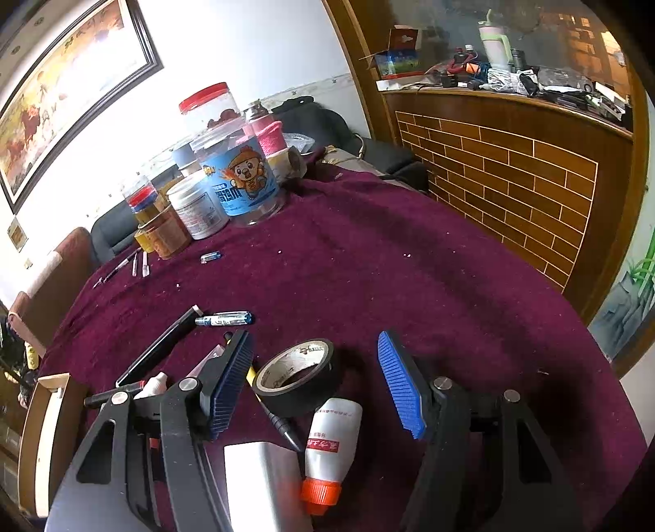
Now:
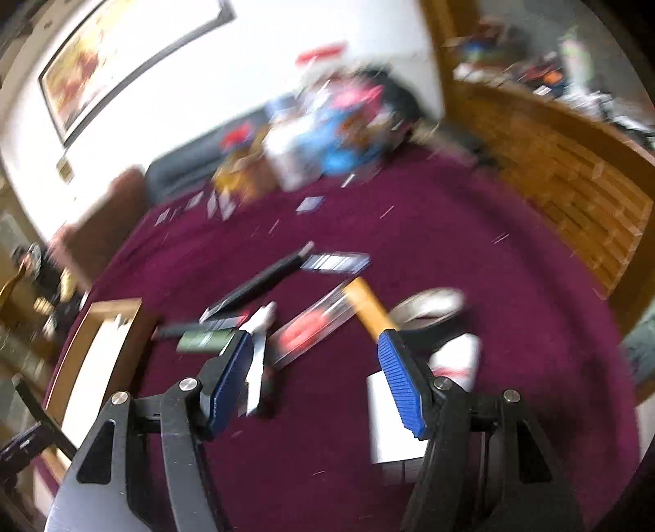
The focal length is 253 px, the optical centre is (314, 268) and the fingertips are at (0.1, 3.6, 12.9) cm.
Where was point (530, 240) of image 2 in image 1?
[443, 249]
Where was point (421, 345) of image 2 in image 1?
[287, 411]
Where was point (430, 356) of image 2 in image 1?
[304, 422]
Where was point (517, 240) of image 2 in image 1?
[426, 254]
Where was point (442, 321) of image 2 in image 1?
[302, 382]
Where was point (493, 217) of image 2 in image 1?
[396, 231]
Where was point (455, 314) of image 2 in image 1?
[316, 373]
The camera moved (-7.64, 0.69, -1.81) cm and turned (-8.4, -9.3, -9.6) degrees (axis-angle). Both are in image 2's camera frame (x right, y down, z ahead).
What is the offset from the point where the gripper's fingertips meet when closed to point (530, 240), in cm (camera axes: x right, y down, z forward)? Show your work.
Match in image 1: (443, 249)
Lens distortion: too large to triangulate
Depth by eye ~ 18.5 cm
Right of the camera ~ 21.9 cm
Down from the camera ~ -2.9 cm
From the fingertips = (right, down, depth) - fingertips = (21.9, -2.9, 18.5) - (0.1, 3.6, 12.9) = (21.8, -6.5, 5.6) cm
Between the fingers? no
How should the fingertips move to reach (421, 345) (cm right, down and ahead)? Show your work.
Match in image 1: (287, 411)
Lens distortion: too large to triangulate
Depth by eye ~ 15.3 cm
Right of the camera ~ 7.1 cm
Down from the camera ~ 5.1 cm
From the fingertips = (right, down, depth) - fingertips = (7.1, 5.1, 15.3) - (0.1, 3.6, 12.9) = (7.0, 1.5, 2.4) cm
Between the fingers? no
